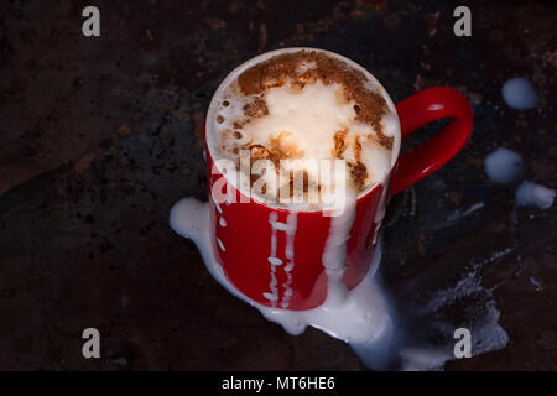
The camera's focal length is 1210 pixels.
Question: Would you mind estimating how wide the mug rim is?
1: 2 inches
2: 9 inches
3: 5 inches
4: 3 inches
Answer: 4

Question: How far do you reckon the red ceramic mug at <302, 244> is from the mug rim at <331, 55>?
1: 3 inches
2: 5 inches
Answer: 1

